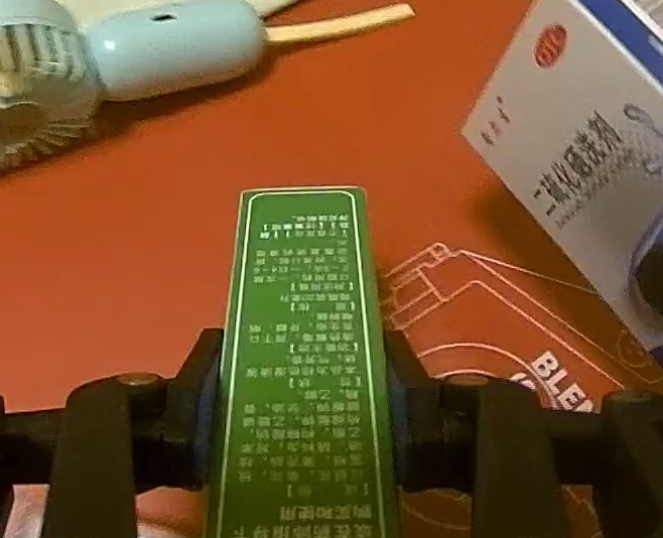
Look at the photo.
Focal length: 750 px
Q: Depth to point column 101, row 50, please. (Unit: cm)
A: 24.1 cm.
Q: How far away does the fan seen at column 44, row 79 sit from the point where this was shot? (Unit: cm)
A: 22.5 cm.
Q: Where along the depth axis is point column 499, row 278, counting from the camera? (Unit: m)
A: 0.251 m.
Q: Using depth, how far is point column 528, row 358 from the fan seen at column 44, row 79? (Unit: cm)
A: 18.1 cm.
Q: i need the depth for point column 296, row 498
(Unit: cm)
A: 11.8 cm.
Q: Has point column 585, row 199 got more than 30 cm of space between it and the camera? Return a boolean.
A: False
